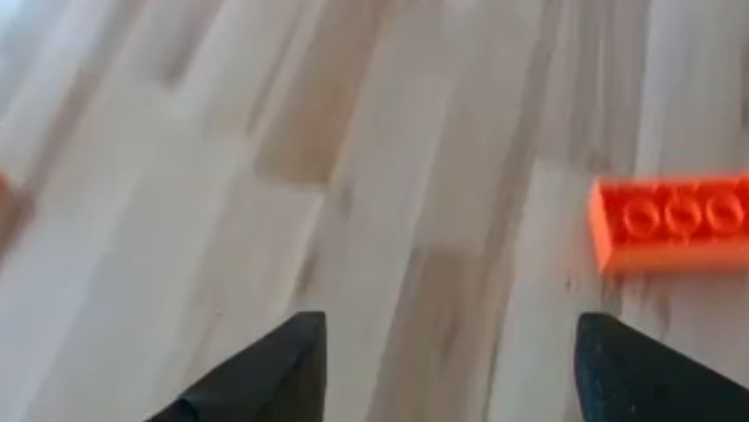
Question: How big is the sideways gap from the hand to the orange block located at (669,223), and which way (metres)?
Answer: 0.093 m right.

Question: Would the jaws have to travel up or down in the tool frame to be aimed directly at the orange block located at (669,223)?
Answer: Down.

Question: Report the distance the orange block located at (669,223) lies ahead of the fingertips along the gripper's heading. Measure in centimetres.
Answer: About 15.7 cm.

